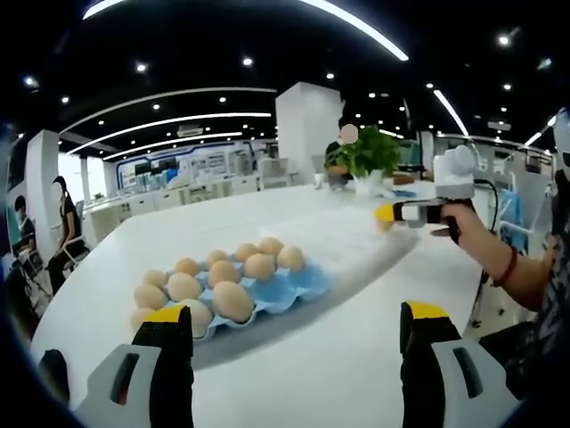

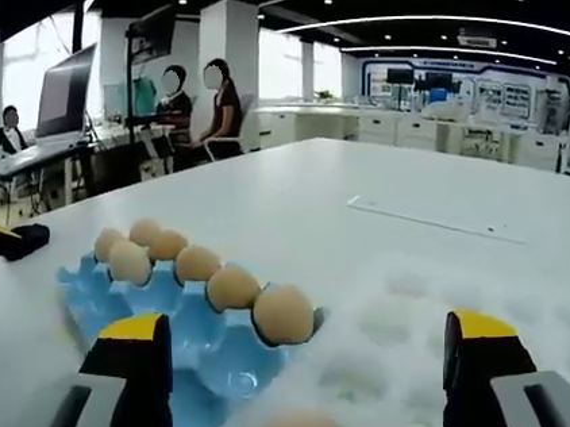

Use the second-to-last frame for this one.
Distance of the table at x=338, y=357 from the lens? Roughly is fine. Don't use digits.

fourteen centimetres

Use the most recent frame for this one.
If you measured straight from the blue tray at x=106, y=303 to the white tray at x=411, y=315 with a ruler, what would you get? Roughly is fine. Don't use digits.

twenty-three centimetres

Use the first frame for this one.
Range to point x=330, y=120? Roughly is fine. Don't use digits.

three hundred fifty-three centimetres

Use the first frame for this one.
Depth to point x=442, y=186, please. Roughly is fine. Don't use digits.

twenty centimetres

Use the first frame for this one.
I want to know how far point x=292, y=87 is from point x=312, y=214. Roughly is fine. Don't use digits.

three hundred seventy-six centimetres

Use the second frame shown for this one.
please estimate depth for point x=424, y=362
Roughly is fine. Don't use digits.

fourteen centimetres

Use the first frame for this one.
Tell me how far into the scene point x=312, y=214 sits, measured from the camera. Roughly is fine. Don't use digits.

sixty-one centimetres

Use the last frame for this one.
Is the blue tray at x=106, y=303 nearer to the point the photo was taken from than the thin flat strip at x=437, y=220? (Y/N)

Y

